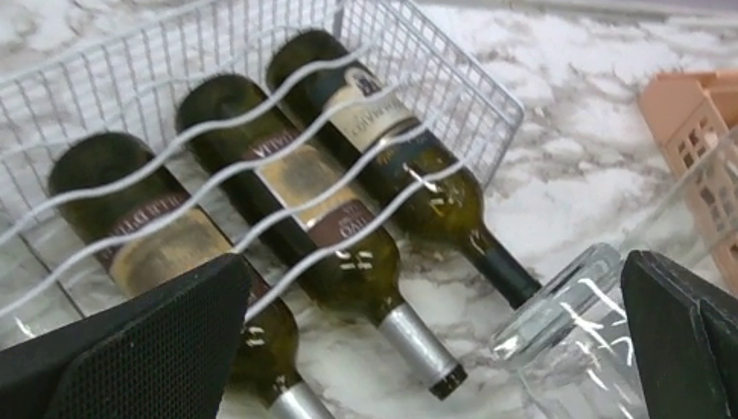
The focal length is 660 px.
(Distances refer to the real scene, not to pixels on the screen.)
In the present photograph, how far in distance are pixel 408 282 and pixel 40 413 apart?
46.5cm

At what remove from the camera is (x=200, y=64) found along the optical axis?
624 millimetres

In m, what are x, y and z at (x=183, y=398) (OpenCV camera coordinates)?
(-0.032, 0.033, 0.122)

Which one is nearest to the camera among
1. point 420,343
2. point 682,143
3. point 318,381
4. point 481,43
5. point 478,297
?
point 420,343

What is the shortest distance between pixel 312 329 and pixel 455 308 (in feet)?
0.377

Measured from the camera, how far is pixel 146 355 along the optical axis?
109 millimetres

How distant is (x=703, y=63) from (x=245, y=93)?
54.6 centimetres

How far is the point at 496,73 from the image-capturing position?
675 mm

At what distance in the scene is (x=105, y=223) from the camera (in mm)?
456

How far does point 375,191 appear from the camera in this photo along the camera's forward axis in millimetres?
516

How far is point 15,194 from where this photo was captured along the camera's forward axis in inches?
21.28

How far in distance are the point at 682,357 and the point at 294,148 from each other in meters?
0.407

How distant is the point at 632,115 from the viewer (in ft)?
2.207

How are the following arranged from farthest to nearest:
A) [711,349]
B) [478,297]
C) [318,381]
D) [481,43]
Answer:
[481,43] → [478,297] → [318,381] → [711,349]

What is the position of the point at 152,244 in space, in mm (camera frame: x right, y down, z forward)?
(-135, 22, 445)

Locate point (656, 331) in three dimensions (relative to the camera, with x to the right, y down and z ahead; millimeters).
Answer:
(56, 24, 122)

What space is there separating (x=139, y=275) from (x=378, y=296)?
6.09 inches

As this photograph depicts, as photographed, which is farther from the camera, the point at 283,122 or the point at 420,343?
the point at 283,122

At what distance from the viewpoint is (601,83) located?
2.268 ft

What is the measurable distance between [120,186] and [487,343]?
290 mm

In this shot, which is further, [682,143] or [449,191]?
[682,143]

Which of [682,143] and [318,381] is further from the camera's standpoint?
[682,143]

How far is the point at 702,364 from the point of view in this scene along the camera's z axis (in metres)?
0.098
